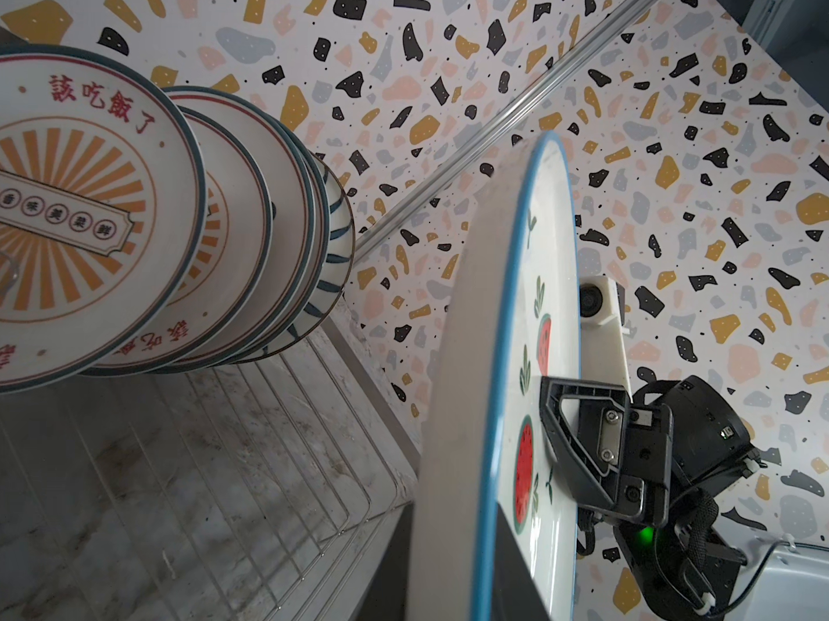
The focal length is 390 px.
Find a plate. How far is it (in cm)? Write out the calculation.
Location: (74, 183)
Opposite edges: (51, 46), (51, 380)
Size in pixels = 380 - 46 = 334 px
True size: about 17.7 cm
Depth = focal length * true size / size in pixels = 390 * 17.7 / 334 = 20.7 cm
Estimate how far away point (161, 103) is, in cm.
22.4
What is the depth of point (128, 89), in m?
0.226
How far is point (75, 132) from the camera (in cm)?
22.6
